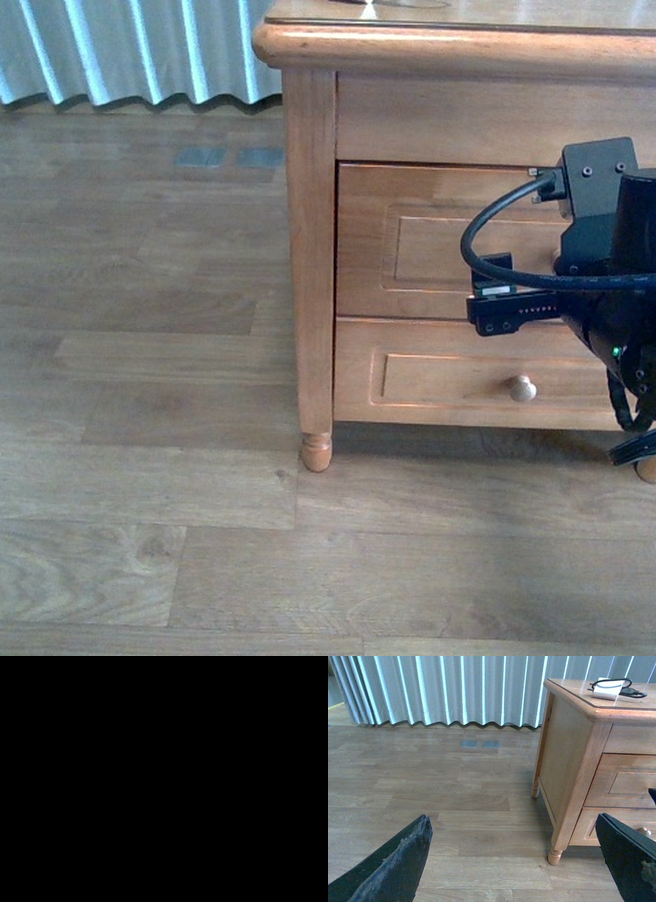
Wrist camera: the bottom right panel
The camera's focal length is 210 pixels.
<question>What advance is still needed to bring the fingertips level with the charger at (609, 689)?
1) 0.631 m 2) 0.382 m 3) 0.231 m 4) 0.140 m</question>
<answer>2) 0.382 m</answer>
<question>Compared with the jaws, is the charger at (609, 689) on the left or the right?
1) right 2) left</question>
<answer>1) right</answer>
